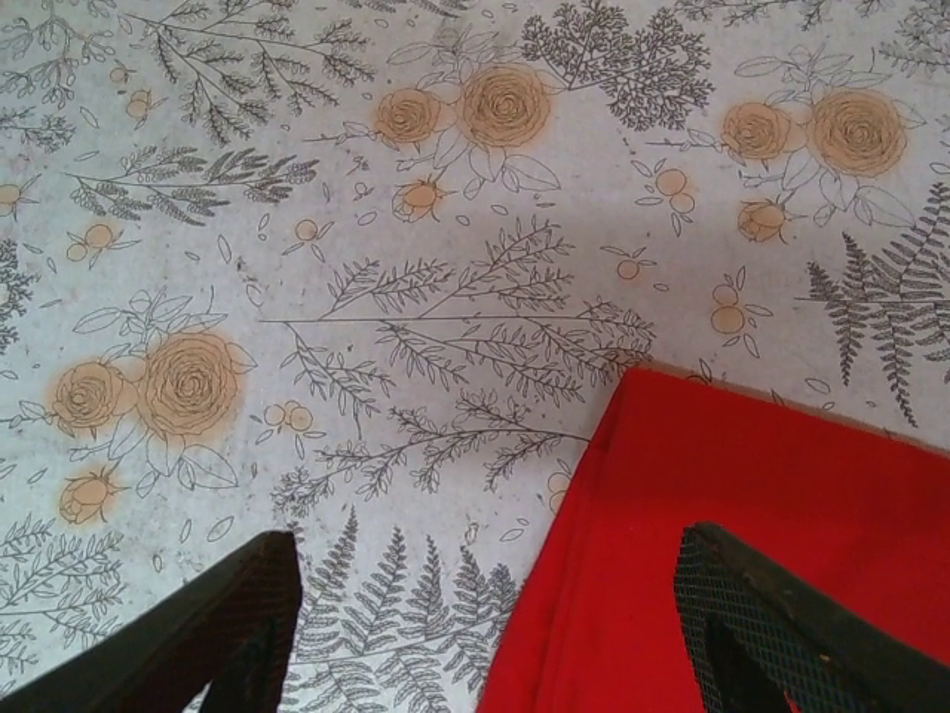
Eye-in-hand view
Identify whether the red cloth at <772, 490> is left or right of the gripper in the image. Right
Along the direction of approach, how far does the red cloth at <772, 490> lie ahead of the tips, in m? 0.084 m
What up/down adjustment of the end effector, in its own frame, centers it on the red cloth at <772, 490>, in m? 0.056 m down
